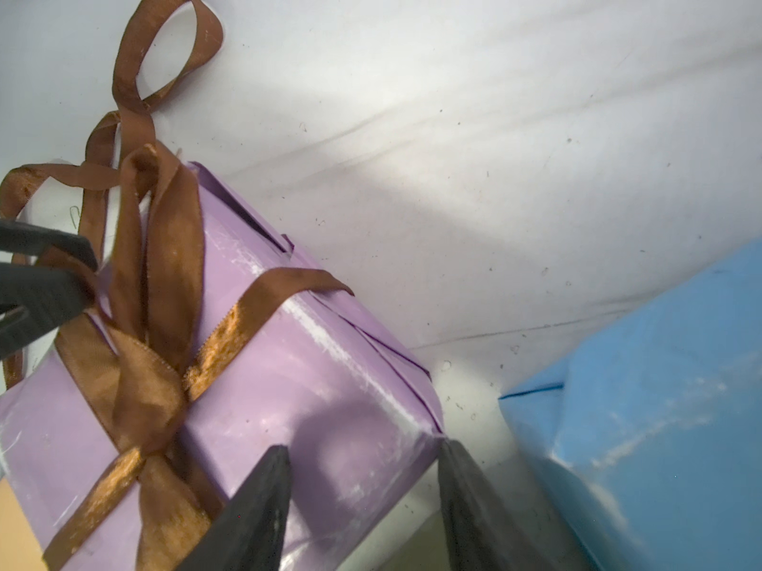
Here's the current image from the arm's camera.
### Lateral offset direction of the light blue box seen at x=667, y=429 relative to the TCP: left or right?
right

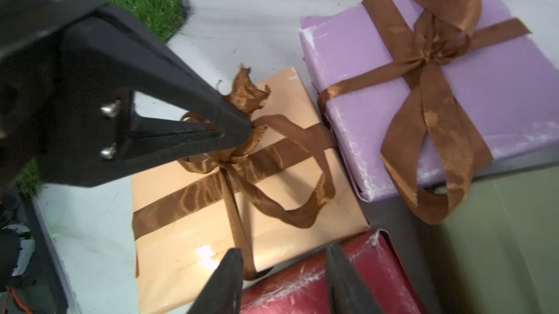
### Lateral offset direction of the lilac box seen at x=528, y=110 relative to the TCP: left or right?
right

